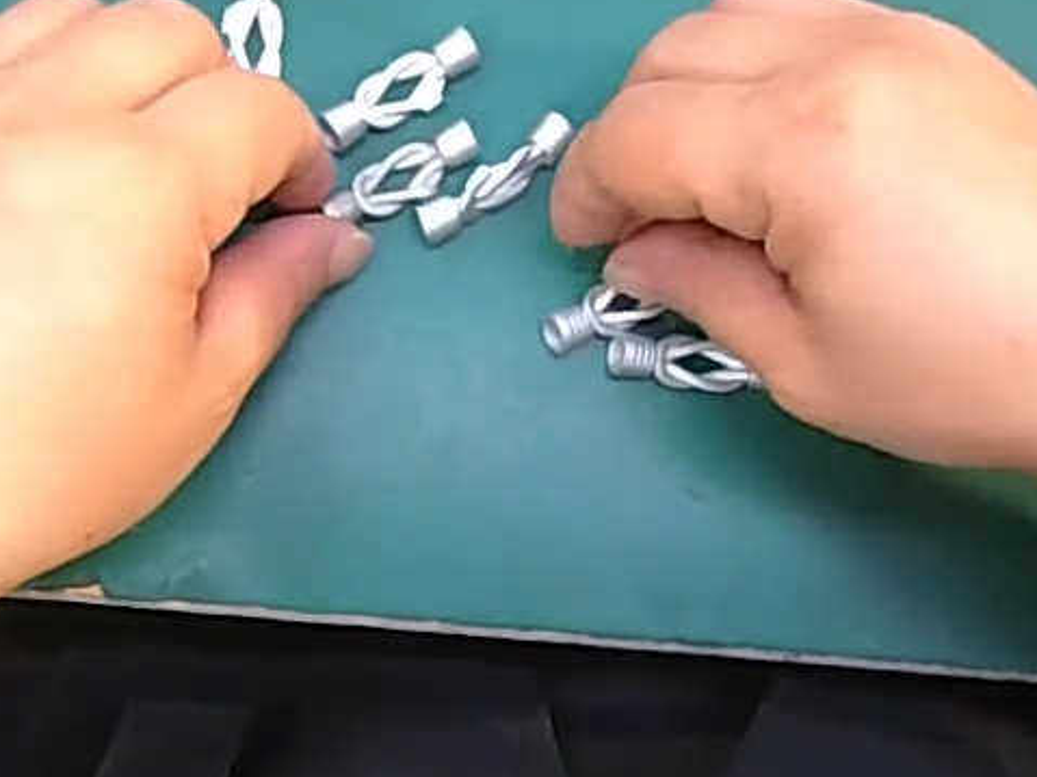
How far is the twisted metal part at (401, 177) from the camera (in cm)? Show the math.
Endpoints: (327, 213), (476, 138)
Physical size: about 3.5 cm
Size in pixels = sqrt((476 - 327)^2 + (213 - 138)^2) = 167 px
Focal length: about 1300 px
Distance = focal length * physical size / size in pixels = 1300 * 3.5 / 167 = 27.2 cm
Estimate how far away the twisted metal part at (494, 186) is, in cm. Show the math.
Endpoints: (422, 235), (572, 127)
Physical size: about 3.9 cm
Size in pixels = sqrt((572 - 422)^2 + (235 - 127)^2) = 185 px
Distance = focal length * physical size / size in pixels = 1300 * 3.9 / 185 = 27.4 cm
